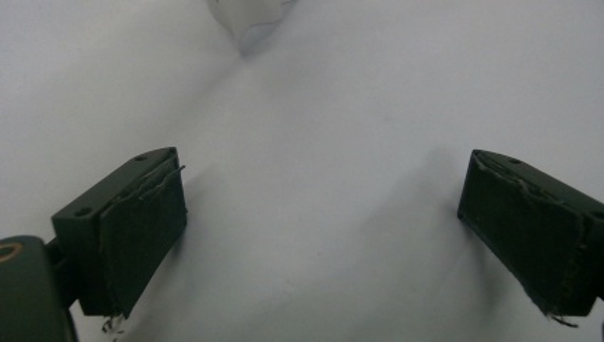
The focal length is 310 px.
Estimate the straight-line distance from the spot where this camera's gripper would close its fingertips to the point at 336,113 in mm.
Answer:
24

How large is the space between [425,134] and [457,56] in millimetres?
43

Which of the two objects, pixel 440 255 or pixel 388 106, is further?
pixel 388 106

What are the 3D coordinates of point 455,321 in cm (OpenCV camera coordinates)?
(4.3, 4.3, 8.7)

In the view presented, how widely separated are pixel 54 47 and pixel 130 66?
1.29 inches

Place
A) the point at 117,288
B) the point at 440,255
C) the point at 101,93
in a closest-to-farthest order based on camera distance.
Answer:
the point at 117,288
the point at 440,255
the point at 101,93

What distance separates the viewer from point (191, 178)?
0.10m

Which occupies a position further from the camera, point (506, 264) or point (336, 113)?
point (336, 113)

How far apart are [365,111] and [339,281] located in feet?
0.20

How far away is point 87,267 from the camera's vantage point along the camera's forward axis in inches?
2.35

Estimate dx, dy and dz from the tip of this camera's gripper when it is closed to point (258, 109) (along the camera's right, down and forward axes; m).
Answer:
(-0.026, -0.025, 0.002)

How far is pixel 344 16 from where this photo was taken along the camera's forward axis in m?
0.14

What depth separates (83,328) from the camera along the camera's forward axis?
7.6 centimetres

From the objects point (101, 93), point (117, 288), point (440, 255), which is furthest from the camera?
point (101, 93)

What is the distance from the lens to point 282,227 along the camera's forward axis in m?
0.10

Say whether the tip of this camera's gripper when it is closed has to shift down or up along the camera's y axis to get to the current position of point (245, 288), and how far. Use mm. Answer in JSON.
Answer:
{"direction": "down", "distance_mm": 32}

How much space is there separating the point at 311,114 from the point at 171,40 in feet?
0.22

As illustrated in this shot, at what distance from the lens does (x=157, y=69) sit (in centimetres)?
12.0

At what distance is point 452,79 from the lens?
12.3 cm

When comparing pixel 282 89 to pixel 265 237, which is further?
pixel 282 89

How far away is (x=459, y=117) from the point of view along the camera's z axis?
0.380 feet

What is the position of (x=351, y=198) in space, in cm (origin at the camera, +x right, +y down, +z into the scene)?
(1.6, 0.9, 10.1)

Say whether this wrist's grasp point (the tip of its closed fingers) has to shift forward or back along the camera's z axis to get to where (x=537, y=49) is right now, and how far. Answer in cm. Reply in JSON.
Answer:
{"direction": "forward", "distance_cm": 1.9}

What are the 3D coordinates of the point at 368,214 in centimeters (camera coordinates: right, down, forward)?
(2.1, 1.4, 9.9)

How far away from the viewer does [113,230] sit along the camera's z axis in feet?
0.20

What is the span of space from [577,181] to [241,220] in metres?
0.11

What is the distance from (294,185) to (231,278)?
34 millimetres
